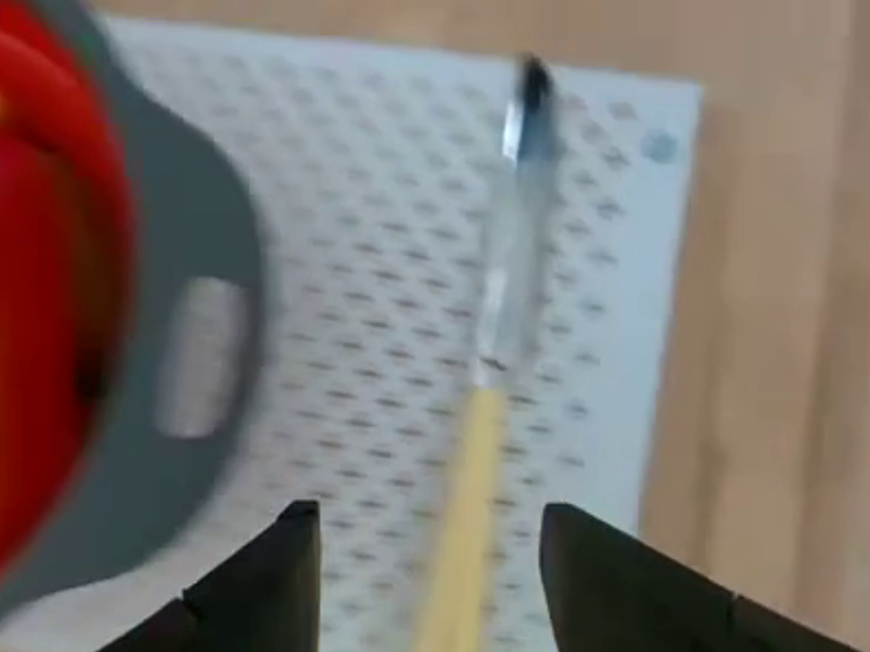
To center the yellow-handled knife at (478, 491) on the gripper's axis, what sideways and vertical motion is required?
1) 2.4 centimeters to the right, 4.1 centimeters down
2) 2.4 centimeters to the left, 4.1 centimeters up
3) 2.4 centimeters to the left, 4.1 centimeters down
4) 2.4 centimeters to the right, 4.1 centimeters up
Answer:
1
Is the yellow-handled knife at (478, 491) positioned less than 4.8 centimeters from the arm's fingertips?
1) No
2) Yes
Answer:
1
